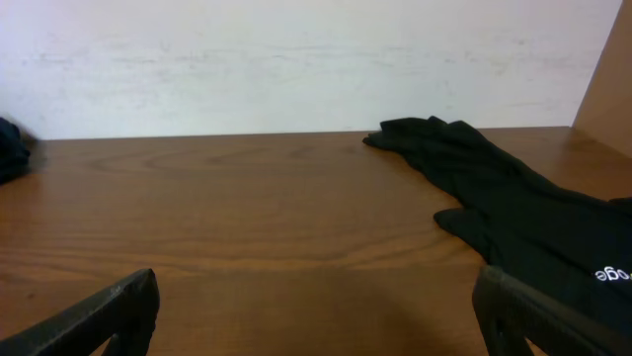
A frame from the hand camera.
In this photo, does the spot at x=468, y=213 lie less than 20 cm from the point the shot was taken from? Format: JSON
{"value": false}

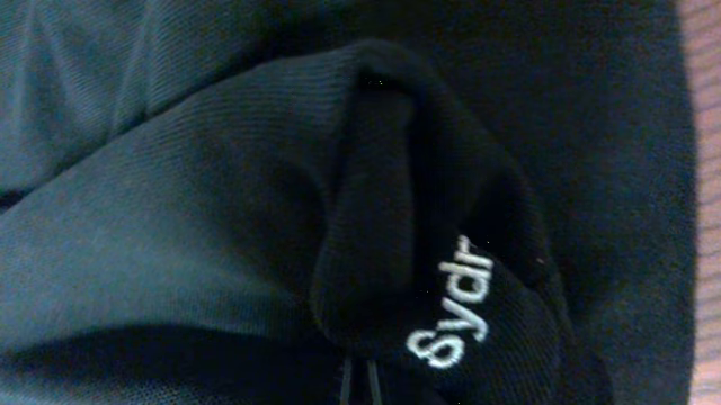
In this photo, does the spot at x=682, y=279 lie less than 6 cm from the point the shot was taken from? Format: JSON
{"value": false}

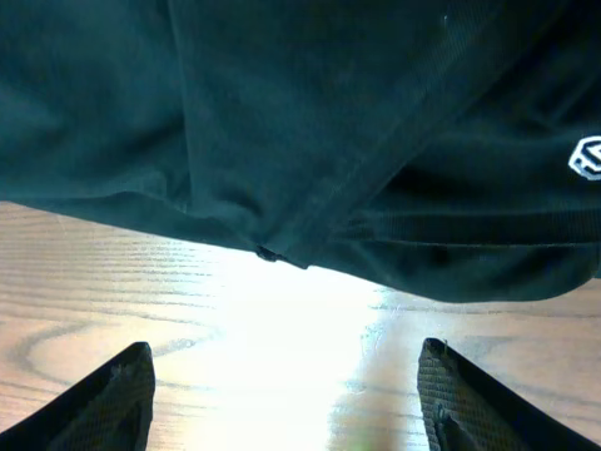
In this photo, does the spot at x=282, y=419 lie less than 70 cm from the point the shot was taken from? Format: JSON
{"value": true}

